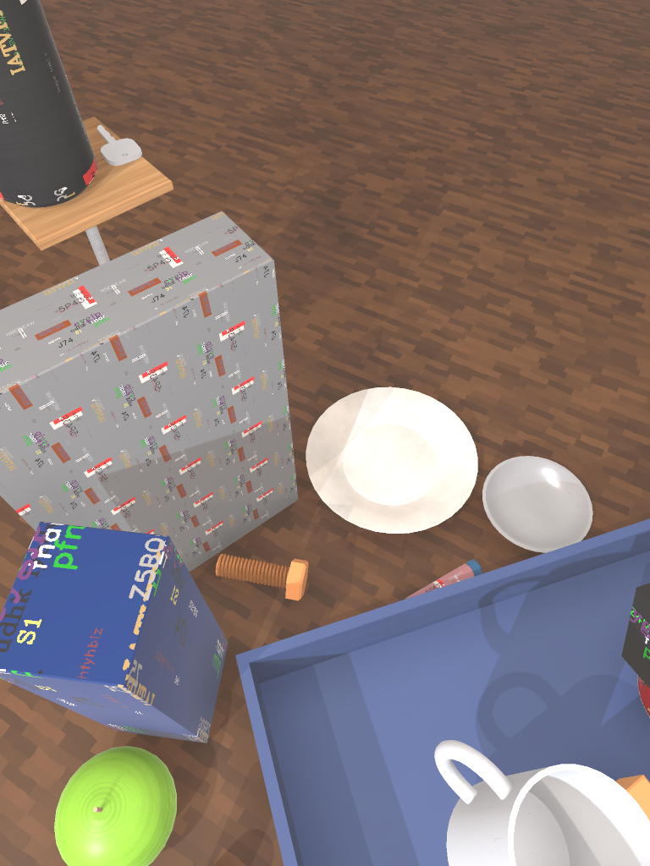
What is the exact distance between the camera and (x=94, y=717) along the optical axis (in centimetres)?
39.9

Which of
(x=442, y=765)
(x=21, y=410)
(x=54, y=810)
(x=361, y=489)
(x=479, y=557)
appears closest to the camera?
(x=21, y=410)

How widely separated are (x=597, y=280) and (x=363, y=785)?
2.038 feet

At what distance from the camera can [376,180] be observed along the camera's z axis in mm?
853

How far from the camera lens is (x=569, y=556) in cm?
45.6

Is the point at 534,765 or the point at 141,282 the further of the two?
the point at 534,765

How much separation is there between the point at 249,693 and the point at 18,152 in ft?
1.219

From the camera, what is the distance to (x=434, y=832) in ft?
1.374

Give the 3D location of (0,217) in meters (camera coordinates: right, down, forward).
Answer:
(-0.445, -0.295, 0.813)

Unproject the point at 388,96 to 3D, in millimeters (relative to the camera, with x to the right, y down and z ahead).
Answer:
(104, -557, 981)

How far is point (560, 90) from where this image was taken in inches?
38.92

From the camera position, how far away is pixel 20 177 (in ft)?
1.194

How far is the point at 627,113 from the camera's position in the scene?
94.6cm

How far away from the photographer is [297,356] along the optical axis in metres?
0.669

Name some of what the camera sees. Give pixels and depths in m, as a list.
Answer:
- bolt [266,573]: 0.505 m
- plate [392,460]: 0.588 m

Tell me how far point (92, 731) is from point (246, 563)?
0.563 feet

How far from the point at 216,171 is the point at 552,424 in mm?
602

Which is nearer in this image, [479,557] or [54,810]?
[54,810]
